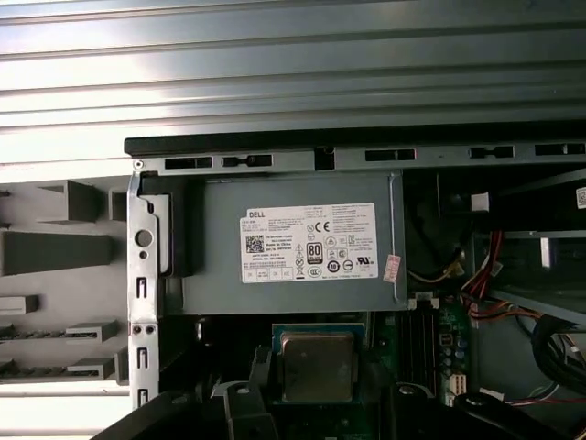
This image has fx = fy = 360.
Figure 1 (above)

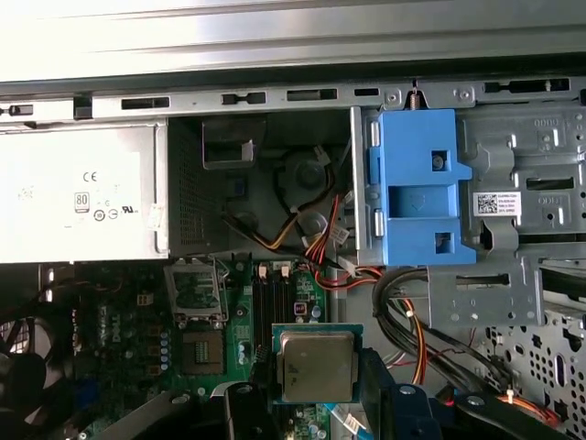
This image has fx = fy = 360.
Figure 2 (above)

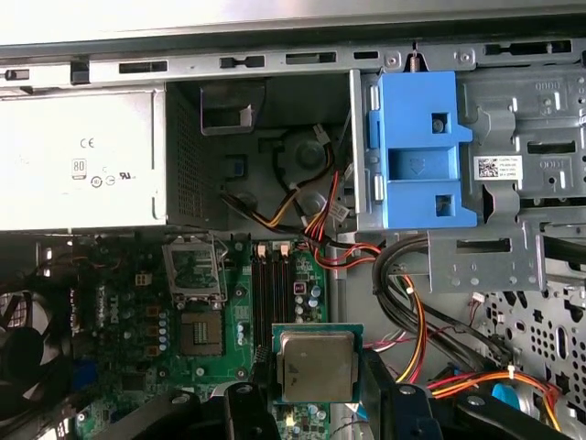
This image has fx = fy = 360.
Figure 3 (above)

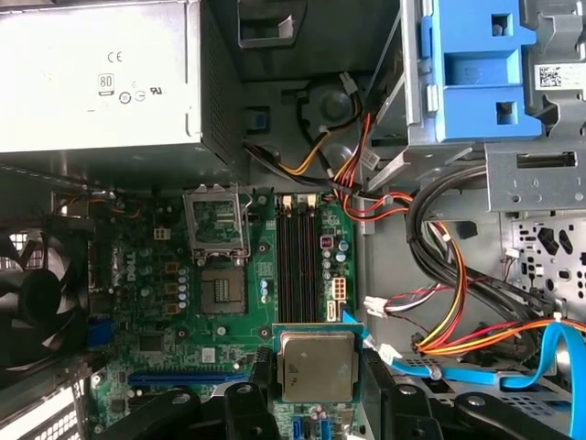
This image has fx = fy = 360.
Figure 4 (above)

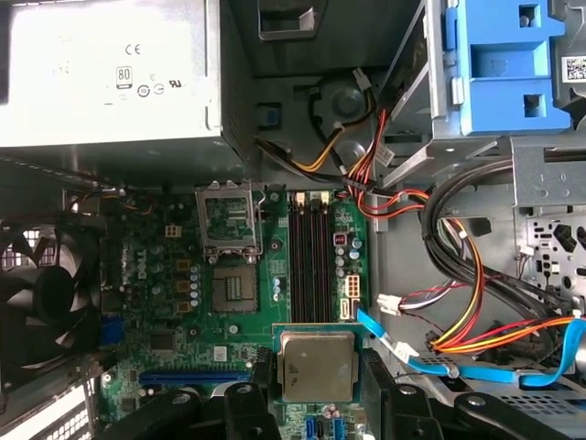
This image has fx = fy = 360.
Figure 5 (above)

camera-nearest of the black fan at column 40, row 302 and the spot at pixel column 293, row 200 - The black fan at column 40, row 302.
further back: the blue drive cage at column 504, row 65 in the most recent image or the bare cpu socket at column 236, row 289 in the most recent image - The bare cpu socket.
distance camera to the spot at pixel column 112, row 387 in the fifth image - 0.324 m.
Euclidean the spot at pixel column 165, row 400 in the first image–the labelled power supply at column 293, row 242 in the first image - 0.120 m.
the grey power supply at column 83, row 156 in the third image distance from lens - 0.207 m.
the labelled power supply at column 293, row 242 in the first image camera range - 0.209 m.
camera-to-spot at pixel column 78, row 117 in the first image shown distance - 0.382 m.
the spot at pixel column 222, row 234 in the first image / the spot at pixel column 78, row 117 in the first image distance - 0.281 m.
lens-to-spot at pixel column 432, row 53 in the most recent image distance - 0.174 m.
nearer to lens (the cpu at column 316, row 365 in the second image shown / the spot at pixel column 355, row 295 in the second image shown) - The cpu at column 316, row 365 in the second image shown.
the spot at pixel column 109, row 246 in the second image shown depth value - 0.207 m.
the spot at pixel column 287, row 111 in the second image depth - 0.199 m.
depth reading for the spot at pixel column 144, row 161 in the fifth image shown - 0.237 m.
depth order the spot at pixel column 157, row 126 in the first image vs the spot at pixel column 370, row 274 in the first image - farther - The spot at pixel column 157, row 126 in the first image.
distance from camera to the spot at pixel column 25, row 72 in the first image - 0.386 m.
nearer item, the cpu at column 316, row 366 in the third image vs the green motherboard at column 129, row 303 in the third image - The cpu.
